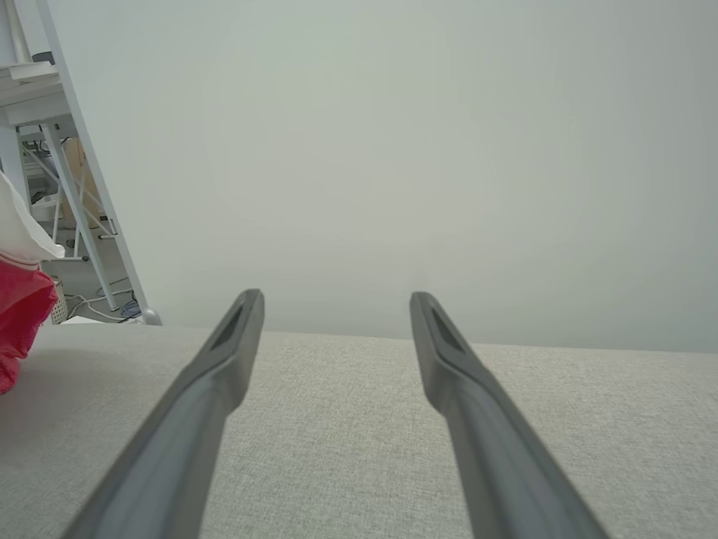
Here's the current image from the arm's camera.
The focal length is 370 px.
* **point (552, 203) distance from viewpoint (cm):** 52.5
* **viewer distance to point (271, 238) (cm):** 64.7
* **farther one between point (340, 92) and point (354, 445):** point (340, 92)
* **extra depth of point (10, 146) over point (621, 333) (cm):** 33.1
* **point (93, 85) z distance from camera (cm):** 60.2
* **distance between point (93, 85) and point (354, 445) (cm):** 73.7
